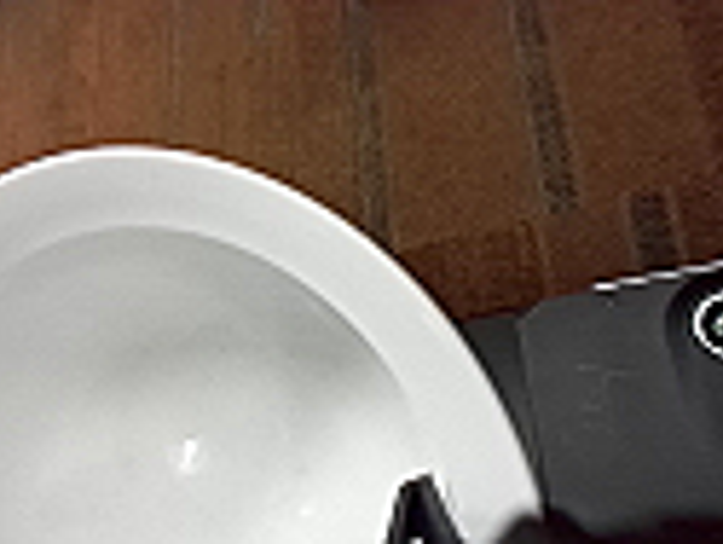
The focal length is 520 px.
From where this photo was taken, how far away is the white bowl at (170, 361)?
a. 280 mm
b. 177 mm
b
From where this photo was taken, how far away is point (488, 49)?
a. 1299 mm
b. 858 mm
b
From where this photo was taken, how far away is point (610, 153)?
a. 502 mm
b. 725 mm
b
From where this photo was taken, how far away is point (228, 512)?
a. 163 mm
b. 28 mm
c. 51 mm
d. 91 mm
a
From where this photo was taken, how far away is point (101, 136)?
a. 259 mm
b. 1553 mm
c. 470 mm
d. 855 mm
b
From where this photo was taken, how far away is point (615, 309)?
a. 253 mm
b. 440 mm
b
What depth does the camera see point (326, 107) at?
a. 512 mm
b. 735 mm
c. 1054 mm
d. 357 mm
c
